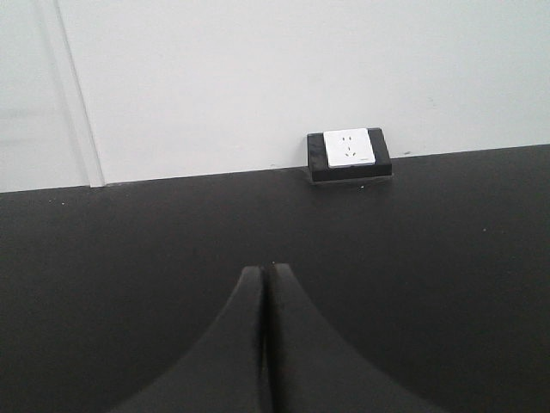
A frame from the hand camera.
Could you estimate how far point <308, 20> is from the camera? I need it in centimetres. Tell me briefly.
From the viewpoint of this photo, point <308, 20> is 75.4 centimetres away.
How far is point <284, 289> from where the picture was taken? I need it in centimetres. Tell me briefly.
Point <284, 289> is at a depth of 9.9 centimetres.
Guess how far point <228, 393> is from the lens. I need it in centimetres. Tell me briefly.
The z-distance from the camera to point <228, 393> is 6.1 centimetres.
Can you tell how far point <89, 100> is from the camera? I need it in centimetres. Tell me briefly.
From where the picture was taken, point <89, 100> is about 79.6 centimetres away.
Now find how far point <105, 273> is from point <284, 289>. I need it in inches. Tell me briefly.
Measured point to point, point <284, 289> and point <105, 273> are 20.1 inches apart.
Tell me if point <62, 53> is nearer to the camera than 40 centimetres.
no
